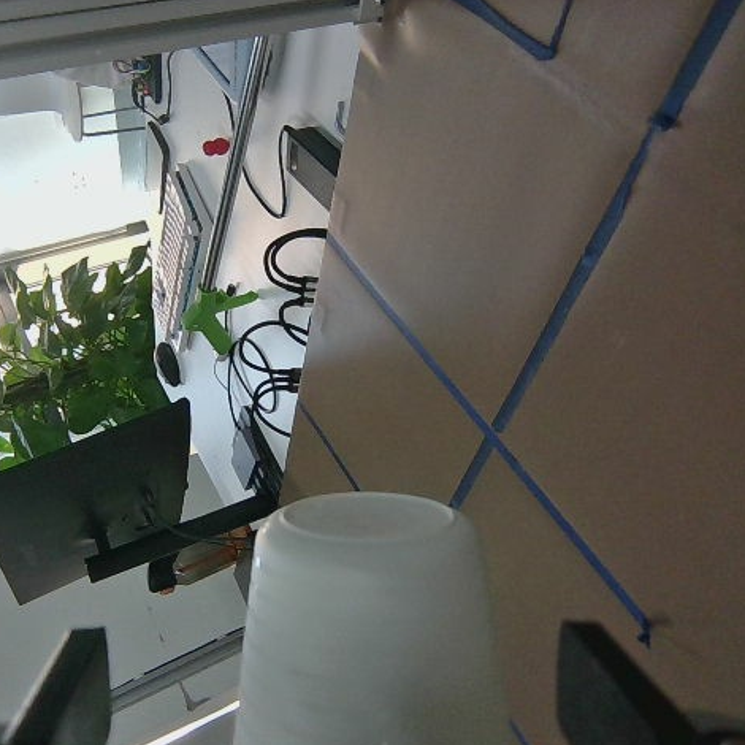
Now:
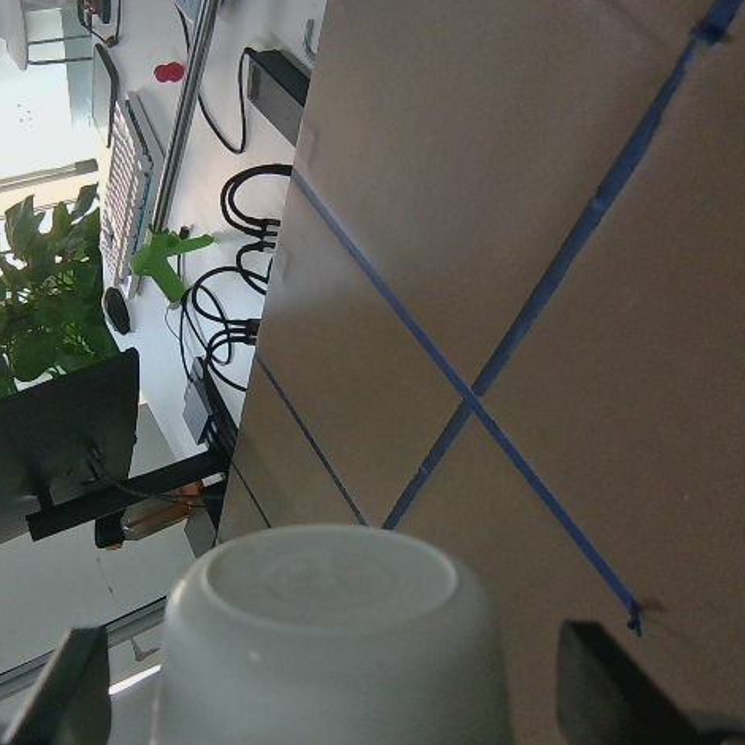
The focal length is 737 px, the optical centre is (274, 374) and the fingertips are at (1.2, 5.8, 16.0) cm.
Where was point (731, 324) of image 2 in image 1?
[704, 361]
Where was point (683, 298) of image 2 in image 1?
[663, 340]
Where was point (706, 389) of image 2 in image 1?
[689, 418]
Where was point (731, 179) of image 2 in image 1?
[692, 241]
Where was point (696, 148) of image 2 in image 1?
[662, 214]
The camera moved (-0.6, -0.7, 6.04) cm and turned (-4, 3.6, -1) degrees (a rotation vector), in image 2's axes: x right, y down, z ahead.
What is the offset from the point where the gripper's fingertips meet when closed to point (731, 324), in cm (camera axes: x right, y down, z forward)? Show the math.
Same point in image 1: (704, 361)
Lens distortion: small
With the camera's turn undone = (704, 361) rotated by (4, -3.6, 1) degrees = (646, 318)
Parallax in x = 646 - 731 = -85 px
Pixels from centre = 646 - 274 = 372 px
Depth = (focal length × move right - pixels from centre × move ahead) / parallax = (737 × (-0.6) - 372 × 6.04) / (-85) = (-442.2 - 2246.88) / (-85) = -2689.08 / (-85) = 31.6 cm
Right of the camera = (x - centre x) × depth / focal length = (731 - 274) × 31.6 / 737 = 19.6 cm
Down from the camera = (y - centre y) × depth / focal length = (324 - 374) × 31.6 / 737 = -2.1 cm
Offset = (right, down, depth) - fingertips = (19.6, -2.1, 31.6) - (1.2, 5.8, 16.0) = (18.4, -7.9, 15.6) cm
Between the fingers? no
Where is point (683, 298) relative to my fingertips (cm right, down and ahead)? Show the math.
Same point in image 1: (663, 340)
Lens distortion: small
With the camera's turn undone = (663, 340) rotated by (4, -3.6, 1) degrees = (608, 296)
Parallax in x = 608 - 683 = -75 px
Pixels from centre = 608 - 274 = 334 px
Depth = (focal length × move right - pixels from centre × move ahead) / parallax = (737 × (-0.6) - 334 × 6.04) / (-75) = (-442.2 - 2017.36) / (-75) = -2459.56 / (-75) = 32.8 cm
Right of the camera = (x - centre x) × depth / focal length = (683 - 274) × 32.8 / 737 = 18.2 cm
Down from the camera = (y - centre y) × depth / focal length = (298 - 374) × 32.8 / 737 = -3.4 cm
Offset = (right, down, depth) - fingertips = (18.2, -3.4, 32.8) - (1.2, 5.8, 16.0) = (17.0, -9.2, 16.8) cm
Between the fingers? no
